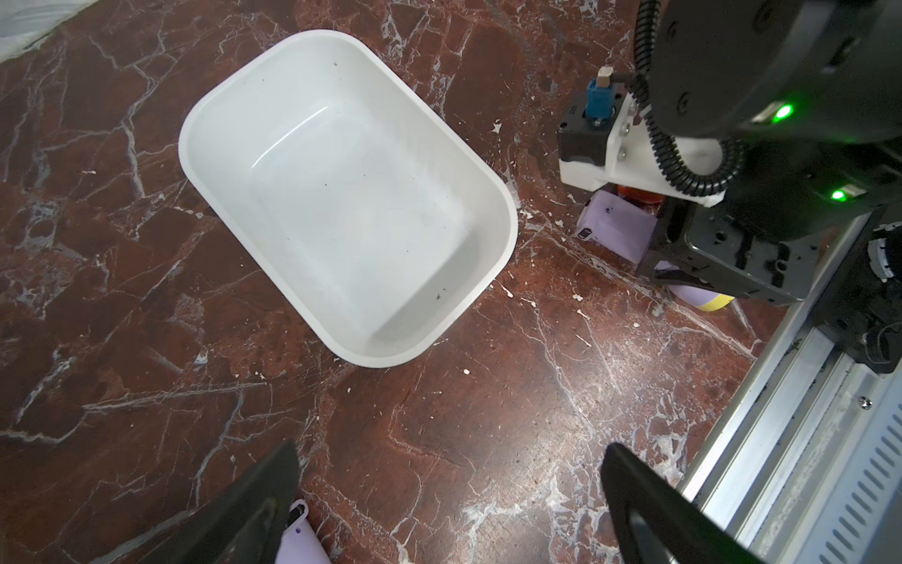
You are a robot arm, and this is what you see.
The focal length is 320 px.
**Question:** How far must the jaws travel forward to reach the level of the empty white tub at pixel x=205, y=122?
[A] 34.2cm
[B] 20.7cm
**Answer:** B

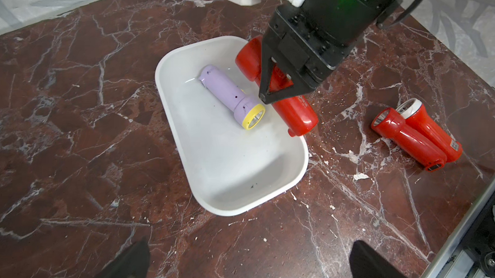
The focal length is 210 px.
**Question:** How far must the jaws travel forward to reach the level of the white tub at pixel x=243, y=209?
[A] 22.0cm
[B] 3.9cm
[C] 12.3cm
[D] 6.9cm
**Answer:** C

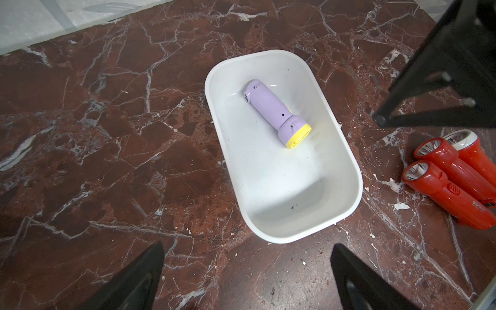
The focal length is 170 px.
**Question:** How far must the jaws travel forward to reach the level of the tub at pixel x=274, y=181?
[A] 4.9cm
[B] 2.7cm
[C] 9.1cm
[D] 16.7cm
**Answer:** D

